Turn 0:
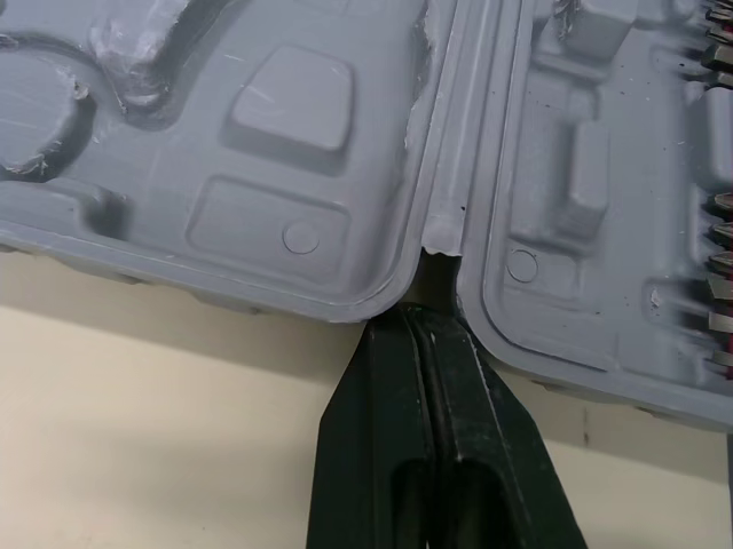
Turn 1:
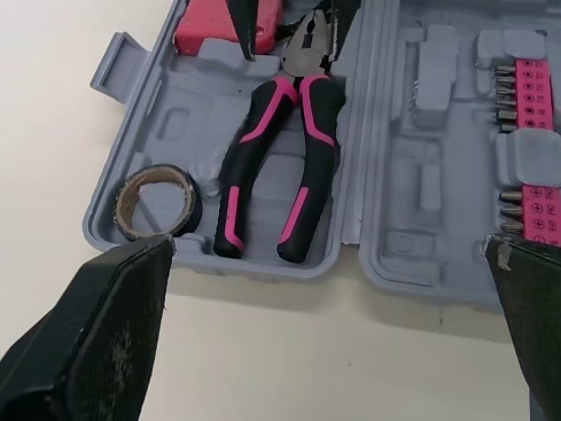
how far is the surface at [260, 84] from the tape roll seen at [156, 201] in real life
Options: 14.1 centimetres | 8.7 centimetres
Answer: 8.7 centimetres
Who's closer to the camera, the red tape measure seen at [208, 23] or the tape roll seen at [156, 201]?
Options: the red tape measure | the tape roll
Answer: the tape roll
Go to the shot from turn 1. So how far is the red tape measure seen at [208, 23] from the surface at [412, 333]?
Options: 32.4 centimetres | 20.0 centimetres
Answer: 20.0 centimetres
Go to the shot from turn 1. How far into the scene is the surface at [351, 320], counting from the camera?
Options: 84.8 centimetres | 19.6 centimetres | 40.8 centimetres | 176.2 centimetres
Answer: 19.6 centimetres
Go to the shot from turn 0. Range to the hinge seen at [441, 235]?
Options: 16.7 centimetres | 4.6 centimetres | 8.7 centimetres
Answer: 8.7 centimetres
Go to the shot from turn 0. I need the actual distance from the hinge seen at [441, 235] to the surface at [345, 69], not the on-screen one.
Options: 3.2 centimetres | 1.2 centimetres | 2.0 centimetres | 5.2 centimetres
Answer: 5.2 centimetres
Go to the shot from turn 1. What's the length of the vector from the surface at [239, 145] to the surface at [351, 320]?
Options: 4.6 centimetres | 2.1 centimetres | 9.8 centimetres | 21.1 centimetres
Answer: 9.8 centimetres
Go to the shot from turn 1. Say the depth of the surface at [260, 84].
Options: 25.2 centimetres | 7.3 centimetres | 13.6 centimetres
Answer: 25.2 centimetres
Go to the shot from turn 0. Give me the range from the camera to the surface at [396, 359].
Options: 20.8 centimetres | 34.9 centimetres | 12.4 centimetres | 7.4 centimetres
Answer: 7.4 centimetres
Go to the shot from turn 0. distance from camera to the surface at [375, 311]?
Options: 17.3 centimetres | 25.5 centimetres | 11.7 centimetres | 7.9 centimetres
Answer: 7.9 centimetres
